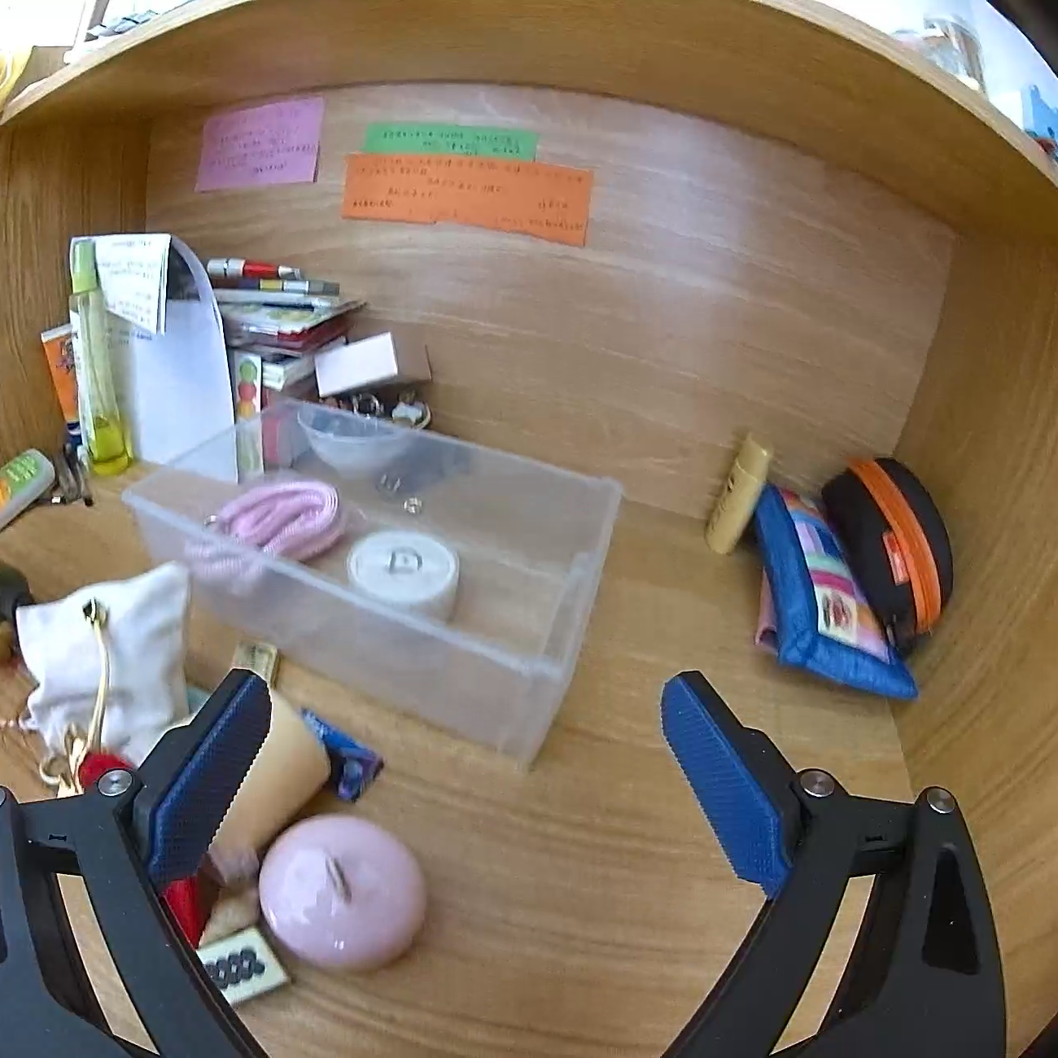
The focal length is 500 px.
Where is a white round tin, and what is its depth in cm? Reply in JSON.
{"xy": [403, 570], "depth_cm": 27.6}
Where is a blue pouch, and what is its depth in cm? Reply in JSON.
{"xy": [818, 603], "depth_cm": 24.4}
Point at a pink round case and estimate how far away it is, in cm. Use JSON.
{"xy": [342, 892], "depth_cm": 12.6}
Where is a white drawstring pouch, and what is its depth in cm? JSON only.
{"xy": [122, 644], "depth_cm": 17.3}
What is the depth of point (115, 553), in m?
0.297
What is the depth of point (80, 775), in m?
0.137
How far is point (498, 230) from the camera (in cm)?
33.4
